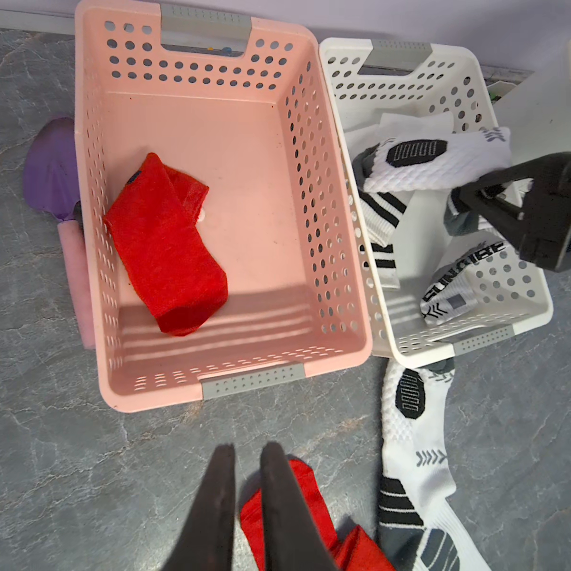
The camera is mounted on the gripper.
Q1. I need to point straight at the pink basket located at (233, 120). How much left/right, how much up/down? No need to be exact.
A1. For a straight-on approach to the pink basket, shift the end effector 9 millimetres left and 77 millimetres up.

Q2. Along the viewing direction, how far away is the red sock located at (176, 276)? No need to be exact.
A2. The distance between the lens and the red sock located at (176, 276) is 288 millimetres.

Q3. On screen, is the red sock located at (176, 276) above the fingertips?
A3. Yes.

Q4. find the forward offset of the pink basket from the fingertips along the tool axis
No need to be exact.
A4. Depth-wise, along the approach, the pink basket lies in front of the fingers by 332 millimetres.

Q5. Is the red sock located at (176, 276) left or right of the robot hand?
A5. Measured against the claw, the red sock located at (176, 276) lies left.

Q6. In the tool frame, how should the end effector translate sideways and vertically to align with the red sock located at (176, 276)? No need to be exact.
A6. The alignment correction needed for the red sock located at (176, 276) in the gripper frame is 59 millimetres left and 38 millimetres down.

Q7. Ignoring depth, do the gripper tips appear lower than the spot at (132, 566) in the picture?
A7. No.

